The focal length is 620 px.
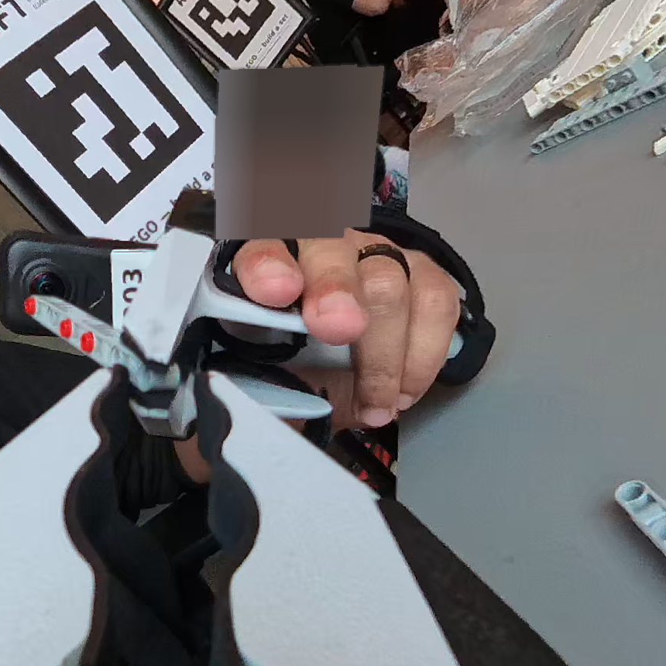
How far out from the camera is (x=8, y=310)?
0.255 metres

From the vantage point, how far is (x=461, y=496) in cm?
22.6

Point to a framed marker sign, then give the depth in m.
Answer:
(86, 101), 0.564 m

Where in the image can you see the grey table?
(633,342)

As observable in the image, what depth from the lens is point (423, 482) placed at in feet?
0.806

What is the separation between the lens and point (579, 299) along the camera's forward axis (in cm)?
27.9
